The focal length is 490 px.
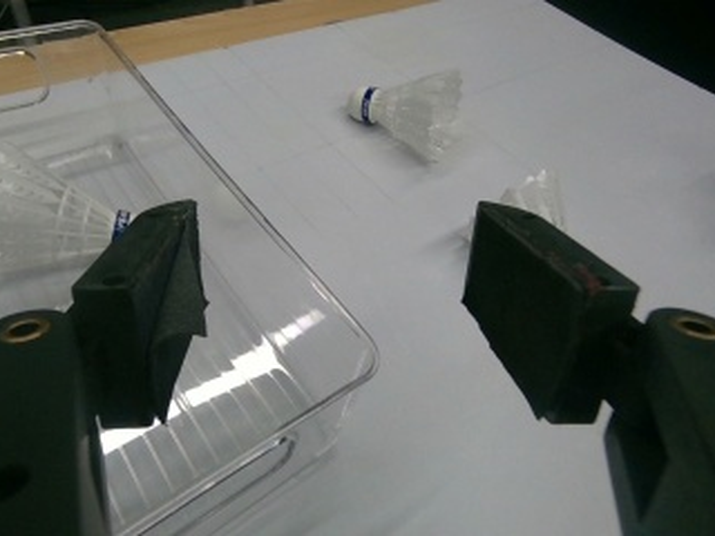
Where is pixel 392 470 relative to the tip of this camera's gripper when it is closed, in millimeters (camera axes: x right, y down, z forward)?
(20, 93, 106)

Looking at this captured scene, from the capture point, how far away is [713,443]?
5.7cm

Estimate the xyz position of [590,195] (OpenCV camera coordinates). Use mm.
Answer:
(170, -53, 373)

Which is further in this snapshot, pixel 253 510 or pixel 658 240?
pixel 658 240

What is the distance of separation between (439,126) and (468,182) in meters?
0.047

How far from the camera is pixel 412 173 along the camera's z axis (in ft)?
1.151

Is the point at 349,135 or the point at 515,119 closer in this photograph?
the point at 349,135

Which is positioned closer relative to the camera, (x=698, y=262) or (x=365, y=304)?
(x=365, y=304)

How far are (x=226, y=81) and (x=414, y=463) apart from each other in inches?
12.43

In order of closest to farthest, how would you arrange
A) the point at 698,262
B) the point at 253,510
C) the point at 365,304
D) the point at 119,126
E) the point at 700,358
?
the point at 700,358 < the point at 253,510 < the point at 365,304 < the point at 119,126 < the point at 698,262

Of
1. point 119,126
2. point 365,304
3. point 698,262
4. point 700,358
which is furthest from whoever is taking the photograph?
point 698,262

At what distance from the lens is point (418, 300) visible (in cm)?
27.8

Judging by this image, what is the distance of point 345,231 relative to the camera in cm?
30.1

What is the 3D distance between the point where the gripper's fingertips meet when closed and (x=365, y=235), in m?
0.195

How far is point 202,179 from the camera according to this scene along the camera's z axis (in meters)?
0.221

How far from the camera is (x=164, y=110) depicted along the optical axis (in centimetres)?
22.1

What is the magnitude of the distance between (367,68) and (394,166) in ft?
0.443

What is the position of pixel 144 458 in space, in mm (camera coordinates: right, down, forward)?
(-88, 79, 192)

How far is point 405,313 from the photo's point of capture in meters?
0.270

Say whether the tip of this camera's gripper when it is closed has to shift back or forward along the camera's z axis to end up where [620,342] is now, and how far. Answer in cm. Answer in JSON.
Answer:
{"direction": "back", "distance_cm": 2.5}

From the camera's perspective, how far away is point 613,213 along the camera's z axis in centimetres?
36.3

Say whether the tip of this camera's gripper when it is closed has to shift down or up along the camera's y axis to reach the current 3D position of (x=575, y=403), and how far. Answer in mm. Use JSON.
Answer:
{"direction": "down", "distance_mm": 28}

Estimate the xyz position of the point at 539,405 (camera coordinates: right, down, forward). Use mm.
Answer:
(32, 25, 90)

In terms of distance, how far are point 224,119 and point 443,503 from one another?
28.5 centimetres

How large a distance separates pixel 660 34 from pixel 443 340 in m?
0.549

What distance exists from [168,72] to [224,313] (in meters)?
0.236

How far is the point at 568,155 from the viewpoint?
40.3cm
